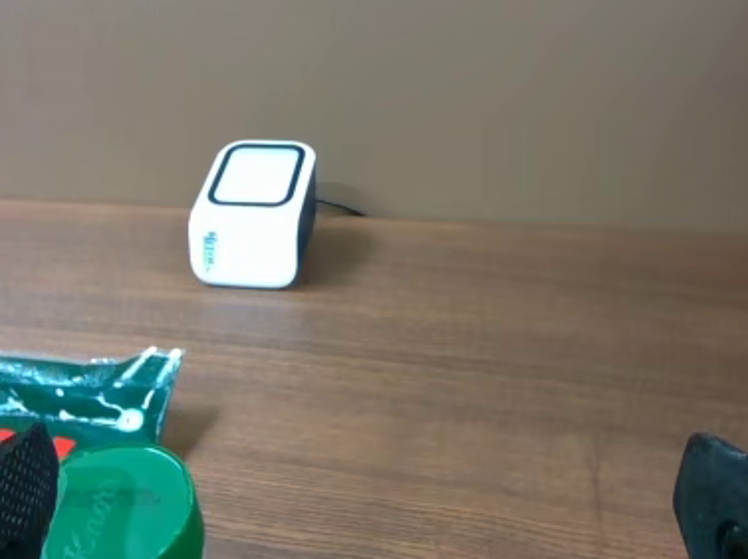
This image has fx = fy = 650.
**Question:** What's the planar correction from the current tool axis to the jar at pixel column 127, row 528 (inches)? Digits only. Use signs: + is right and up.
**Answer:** [-2.4, -2.5]

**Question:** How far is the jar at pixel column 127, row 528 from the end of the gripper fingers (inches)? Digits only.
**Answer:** 3.9

